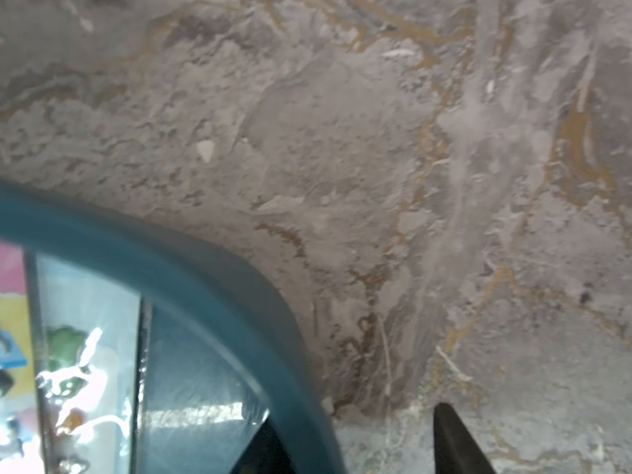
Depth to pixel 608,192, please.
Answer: About 4.2 in from the camera.
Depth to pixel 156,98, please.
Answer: About 4.4 in from the camera.
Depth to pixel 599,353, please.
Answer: About 4.4 in from the camera.
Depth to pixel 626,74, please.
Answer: About 4.0 in from the camera.
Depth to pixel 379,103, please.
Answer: About 4.3 in from the camera.
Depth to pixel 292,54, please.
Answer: About 4.3 in from the camera.
